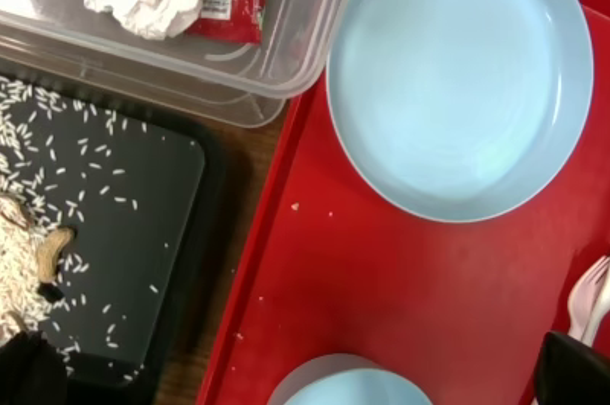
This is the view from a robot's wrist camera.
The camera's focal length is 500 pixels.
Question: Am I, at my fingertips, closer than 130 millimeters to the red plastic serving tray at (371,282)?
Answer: no

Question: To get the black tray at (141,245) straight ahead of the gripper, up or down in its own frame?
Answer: down

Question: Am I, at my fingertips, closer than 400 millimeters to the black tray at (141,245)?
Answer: yes

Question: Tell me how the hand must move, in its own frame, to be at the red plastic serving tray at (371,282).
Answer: right: 49 millimeters / down: 136 millimeters / forward: 203 millimeters

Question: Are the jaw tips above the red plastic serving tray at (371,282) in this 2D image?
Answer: no

